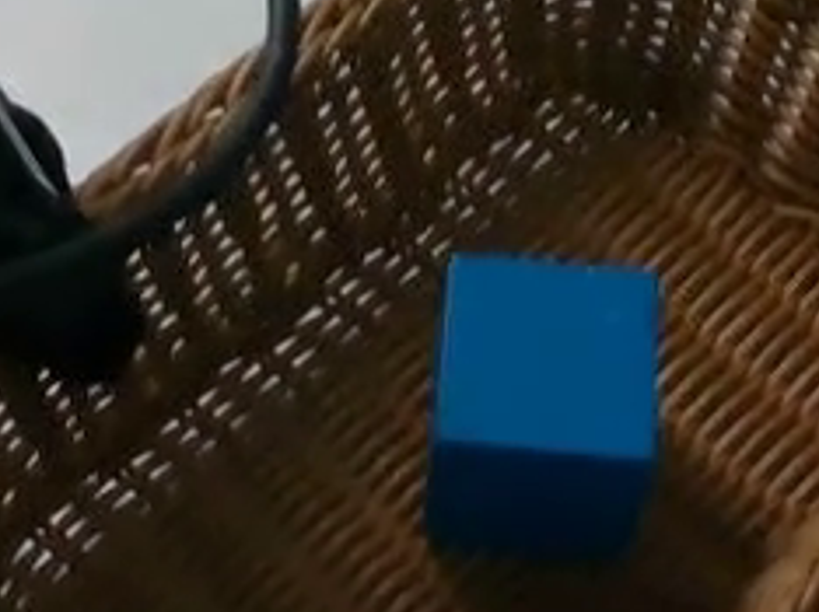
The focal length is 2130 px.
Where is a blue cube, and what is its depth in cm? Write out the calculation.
Pixel: (551, 400)
Opposite edges: (537, 561), (551, 261)
Apparent span = √((551 - 537)² + (561 - 261)²) = 300 px
Actual span ≈ 7.3 cm
Distance from the camera = focal length × actual span / apparent span = 2130 × 7.3 / 300 = 51.8 cm
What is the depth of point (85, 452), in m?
0.537
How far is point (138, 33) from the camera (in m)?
0.638
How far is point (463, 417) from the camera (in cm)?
48.0
